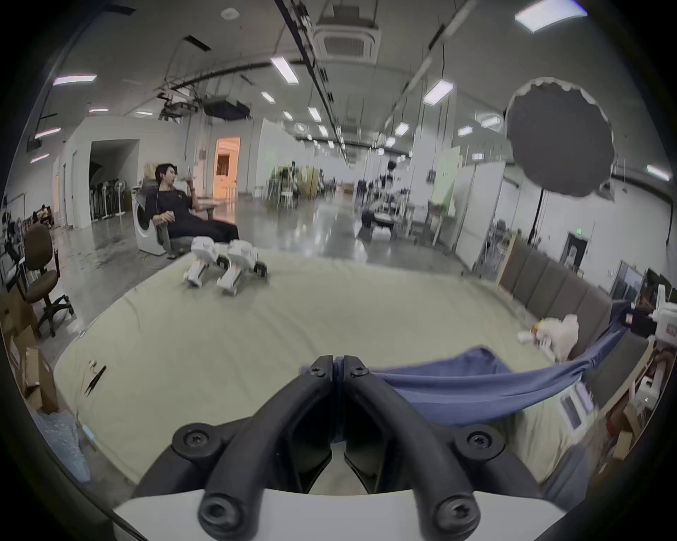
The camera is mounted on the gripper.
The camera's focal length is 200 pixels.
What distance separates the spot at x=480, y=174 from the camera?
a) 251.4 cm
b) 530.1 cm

a)

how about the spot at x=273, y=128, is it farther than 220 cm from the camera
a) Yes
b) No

a)

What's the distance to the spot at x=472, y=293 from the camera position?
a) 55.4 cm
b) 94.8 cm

b)

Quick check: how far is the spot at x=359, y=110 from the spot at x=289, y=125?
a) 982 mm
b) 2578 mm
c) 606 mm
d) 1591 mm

b)

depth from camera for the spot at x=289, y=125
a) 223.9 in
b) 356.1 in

a)

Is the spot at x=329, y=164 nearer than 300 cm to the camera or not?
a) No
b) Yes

a)

